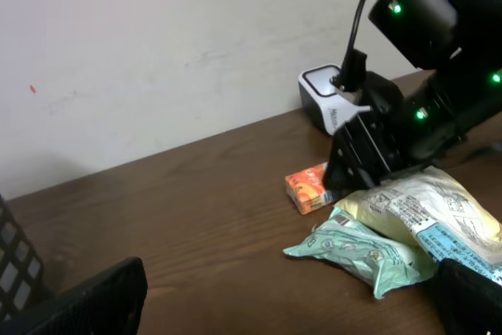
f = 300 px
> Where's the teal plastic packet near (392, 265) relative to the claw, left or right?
Right
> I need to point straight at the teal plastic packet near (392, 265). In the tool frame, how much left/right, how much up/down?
0.086 metres to the right, 0.105 metres down
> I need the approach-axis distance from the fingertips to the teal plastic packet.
0.112 metres
